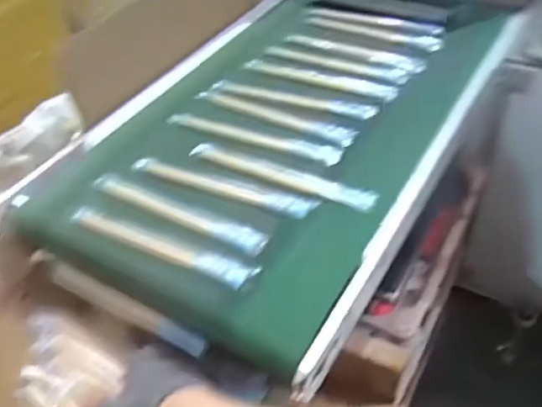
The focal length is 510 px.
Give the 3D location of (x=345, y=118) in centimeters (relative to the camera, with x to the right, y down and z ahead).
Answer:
(9.4, -10.7, 64.2)

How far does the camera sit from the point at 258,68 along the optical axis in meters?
0.74

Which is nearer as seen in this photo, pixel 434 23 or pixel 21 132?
pixel 434 23

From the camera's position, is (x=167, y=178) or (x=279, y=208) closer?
(x=279, y=208)

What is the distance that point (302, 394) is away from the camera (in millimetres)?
427

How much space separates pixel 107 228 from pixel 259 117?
9.53 inches

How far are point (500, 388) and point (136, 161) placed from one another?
2.936ft

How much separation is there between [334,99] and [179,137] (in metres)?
0.21

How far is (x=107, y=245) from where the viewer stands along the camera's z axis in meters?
0.54

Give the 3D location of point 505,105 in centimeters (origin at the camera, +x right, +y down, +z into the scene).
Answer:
(34.7, -14.5, 75.7)

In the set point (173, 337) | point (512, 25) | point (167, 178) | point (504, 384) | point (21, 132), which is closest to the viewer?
point (173, 337)

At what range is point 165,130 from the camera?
25.91 inches

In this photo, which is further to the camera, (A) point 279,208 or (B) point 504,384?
(B) point 504,384

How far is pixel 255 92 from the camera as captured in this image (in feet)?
2.31

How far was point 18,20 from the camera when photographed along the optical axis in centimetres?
115.0

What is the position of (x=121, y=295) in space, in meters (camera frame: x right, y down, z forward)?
(-0.152, 0.093, 0.518)

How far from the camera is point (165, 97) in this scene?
70.9 centimetres

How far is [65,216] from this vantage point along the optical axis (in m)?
0.56

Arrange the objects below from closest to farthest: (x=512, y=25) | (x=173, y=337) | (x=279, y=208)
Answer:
1. (x=173, y=337)
2. (x=279, y=208)
3. (x=512, y=25)

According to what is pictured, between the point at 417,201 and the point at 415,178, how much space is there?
0.082 feet

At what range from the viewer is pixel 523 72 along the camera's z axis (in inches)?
28.46

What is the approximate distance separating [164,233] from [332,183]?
18.8 cm

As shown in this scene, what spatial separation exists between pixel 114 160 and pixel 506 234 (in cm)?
66.6
